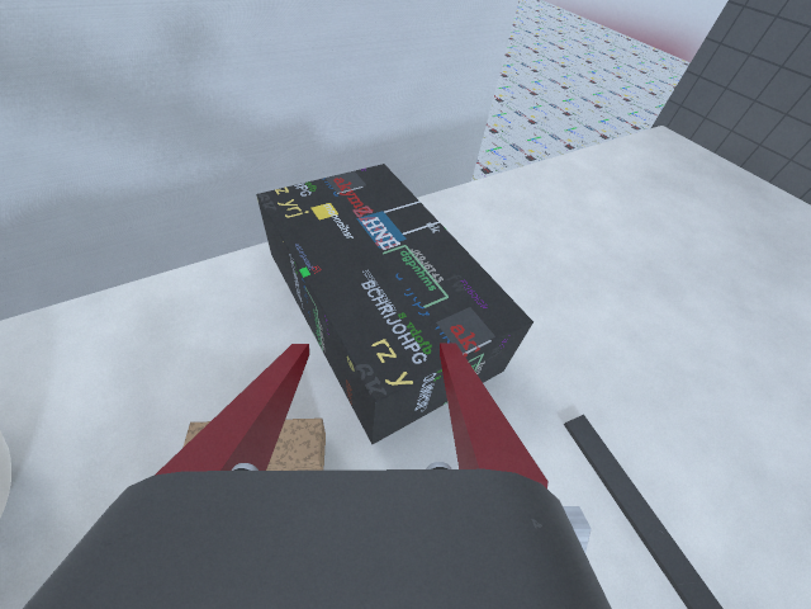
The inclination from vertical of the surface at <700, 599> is 90 deg.
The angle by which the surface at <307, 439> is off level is 0 deg.
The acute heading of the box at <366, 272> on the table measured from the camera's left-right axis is 59 deg.
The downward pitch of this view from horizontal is 51 deg.
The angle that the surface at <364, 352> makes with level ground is 0 deg.
